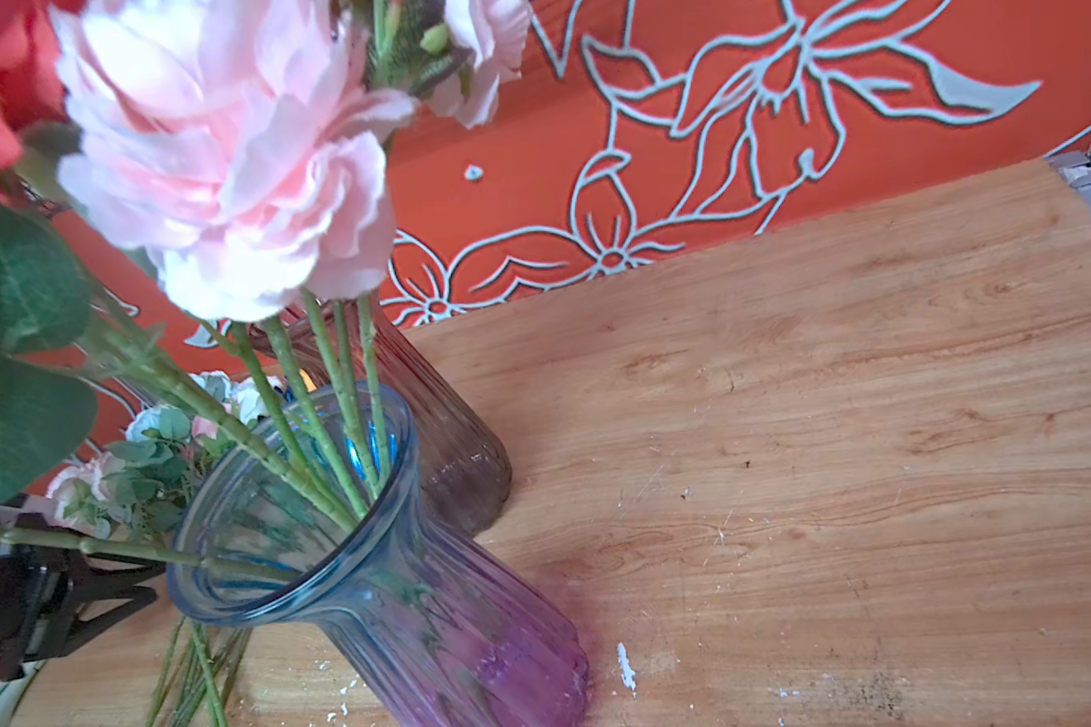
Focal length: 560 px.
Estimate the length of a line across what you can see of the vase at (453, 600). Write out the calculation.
Real size ≈ 21.9 cm
Opposite edges: (221, 461), (587, 681)
Size in pixels = sqrt((587 - 221)^2 + (681 - 461)^2) = 427 px
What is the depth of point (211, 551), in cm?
21.0
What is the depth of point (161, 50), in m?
0.106
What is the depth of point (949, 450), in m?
0.359
